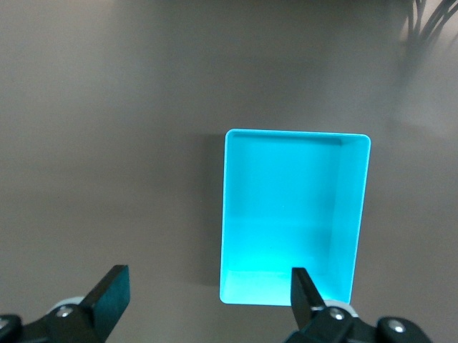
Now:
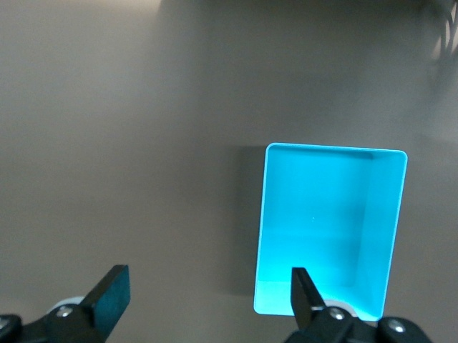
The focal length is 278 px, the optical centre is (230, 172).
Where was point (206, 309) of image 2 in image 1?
[175, 300]
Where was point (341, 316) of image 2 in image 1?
on the gripper
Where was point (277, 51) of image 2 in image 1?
[239, 33]
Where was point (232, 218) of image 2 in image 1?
[198, 207]
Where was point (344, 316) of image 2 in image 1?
on the gripper
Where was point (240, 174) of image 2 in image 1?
[204, 162]
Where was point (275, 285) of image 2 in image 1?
[243, 275]
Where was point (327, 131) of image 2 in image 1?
[293, 117]
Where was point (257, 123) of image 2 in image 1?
[221, 109]
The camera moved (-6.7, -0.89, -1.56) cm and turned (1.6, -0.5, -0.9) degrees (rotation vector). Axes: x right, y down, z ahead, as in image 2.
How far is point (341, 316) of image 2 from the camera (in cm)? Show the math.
Same point in image 1: it moves with the camera, so can't triangulate
Estimated depth ≈ 10.2 cm
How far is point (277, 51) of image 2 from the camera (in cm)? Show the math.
Same point in image 1: (239, 33)
Lens distortion: small
Corrected for the turn = (239, 33) rotated by (-1.6, 0.5, 0.9) degrees = (243, 43)
Shift in x = 243 - 277 = -34 px
Pixels from centre = 243 - 230 = 13 px
Depth = (focal length * move right - pixels from centre * move ahead) / shift = (278 * (-6.7) - 13 * (-1.56)) / (-34) = (-1862.6 - (-20.28)) / (-34) = -1842.32 / (-34) = 54.2 cm
